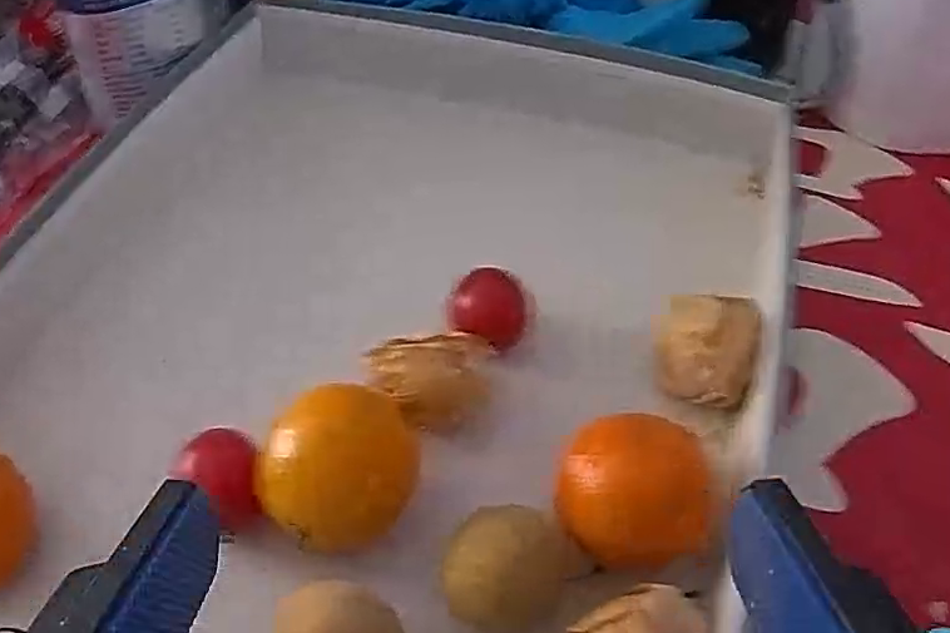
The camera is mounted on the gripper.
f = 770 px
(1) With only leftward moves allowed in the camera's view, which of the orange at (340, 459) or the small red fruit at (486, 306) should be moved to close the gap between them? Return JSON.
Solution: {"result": "the small red fruit"}
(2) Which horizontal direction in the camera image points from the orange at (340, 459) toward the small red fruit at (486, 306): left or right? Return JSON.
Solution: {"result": "right"}
